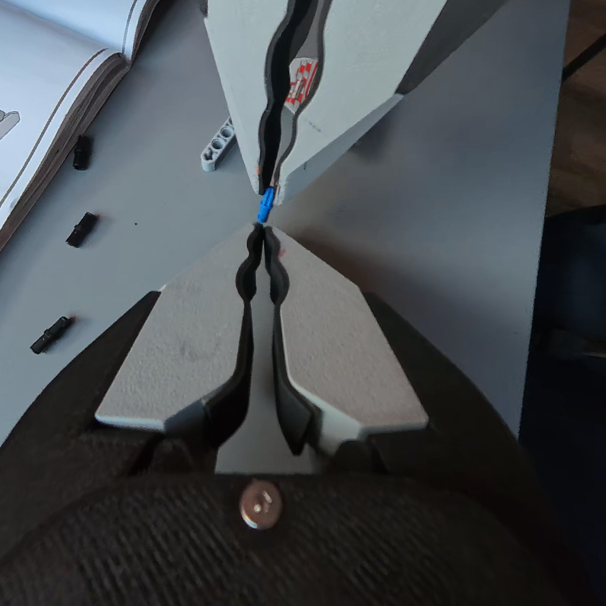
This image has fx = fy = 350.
Input: farther from camera: the spot at <479, 40> than the bench at <434, 204>?
Output: yes
Input: farther from camera: the spot at <364, 212> than the spot at <399, 318>?
Output: yes
Input: farther from camera: the spot at <459, 410> than the spot at <454, 282>?
Output: no
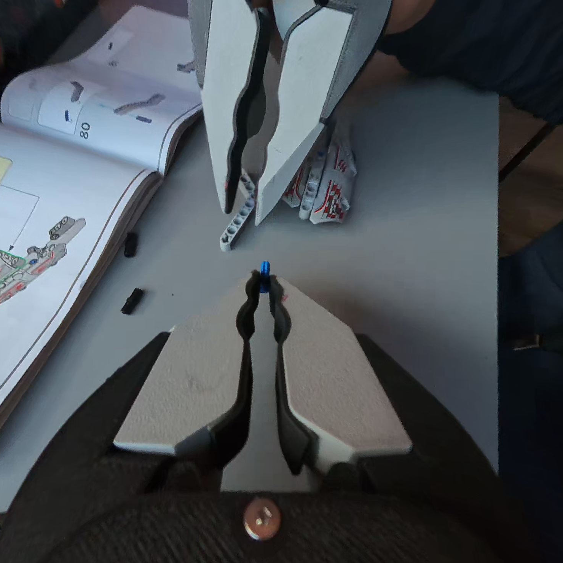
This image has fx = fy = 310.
Input: farther from camera: the spot at <468, 477> than the open instruction booklet at <19, 255>?
Output: no
Input: farther from camera: the spot at <290, 446> than the spot at <159, 288>?
Output: no
Input: farther from camera: the beam at <236, 225> than the spot at <496, 81>?
Output: no
